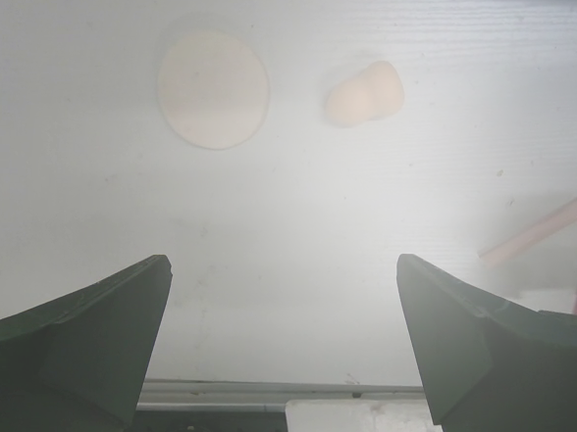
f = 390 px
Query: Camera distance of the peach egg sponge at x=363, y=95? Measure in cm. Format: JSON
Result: {"value_cm": 26.5}
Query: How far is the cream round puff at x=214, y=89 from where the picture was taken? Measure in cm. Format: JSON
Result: {"value_cm": 29.7}
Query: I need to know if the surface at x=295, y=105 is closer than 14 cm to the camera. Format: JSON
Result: {"value": false}
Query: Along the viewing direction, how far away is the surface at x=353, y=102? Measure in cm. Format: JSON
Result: {"value_cm": 26.8}
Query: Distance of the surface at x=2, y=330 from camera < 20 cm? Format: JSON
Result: {"value": true}
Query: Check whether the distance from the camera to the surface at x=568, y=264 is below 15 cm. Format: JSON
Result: {"value": false}
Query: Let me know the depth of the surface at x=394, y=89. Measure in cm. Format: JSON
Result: {"value_cm": 26.1}
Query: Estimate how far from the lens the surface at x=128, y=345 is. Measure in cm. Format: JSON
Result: {"value_cm": 11.5}
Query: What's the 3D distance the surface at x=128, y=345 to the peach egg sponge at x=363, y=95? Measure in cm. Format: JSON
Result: {"value_cm": 21.8}
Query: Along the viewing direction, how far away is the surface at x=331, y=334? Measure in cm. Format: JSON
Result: {"value_cm": 35.9}
